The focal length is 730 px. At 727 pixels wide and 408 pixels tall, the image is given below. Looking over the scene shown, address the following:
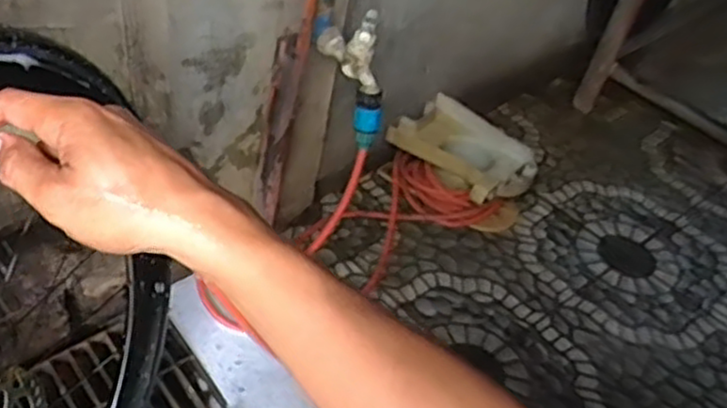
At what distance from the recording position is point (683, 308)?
129.5cm

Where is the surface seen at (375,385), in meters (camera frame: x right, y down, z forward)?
(0.003, 0.091, 0.379)

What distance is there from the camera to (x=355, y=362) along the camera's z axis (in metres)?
0.378

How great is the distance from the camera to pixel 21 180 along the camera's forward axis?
1.155 feet

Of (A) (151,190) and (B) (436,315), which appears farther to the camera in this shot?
(B) (436,315)

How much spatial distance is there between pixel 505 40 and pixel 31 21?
108.9 centimetres

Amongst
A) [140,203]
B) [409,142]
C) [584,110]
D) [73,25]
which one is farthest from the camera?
[584,110]

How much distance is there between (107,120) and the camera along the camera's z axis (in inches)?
14.32

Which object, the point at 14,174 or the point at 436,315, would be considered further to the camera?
the point at 436,315

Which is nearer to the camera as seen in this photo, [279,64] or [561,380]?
[279,64]

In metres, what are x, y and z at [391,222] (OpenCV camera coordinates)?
(0.041, 0.030, 1.327)

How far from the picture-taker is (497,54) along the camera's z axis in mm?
1618

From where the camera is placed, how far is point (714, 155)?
1595mm

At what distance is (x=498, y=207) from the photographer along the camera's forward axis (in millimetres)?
1363

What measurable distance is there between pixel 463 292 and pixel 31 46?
0.866m

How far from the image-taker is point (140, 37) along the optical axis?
2.844 feet

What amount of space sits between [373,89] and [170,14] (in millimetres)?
268

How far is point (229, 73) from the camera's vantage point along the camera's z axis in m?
0.921

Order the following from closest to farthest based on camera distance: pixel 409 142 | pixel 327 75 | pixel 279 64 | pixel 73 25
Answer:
pixel 73 25 → pixel 279 64 → pixel 327 75 → pixel 409 142

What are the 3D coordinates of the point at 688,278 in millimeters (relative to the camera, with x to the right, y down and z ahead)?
(524, 120, 1345)

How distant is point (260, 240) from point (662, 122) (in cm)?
146.4

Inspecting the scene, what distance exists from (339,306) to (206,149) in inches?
25.68

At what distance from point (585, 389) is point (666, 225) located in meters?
0.419
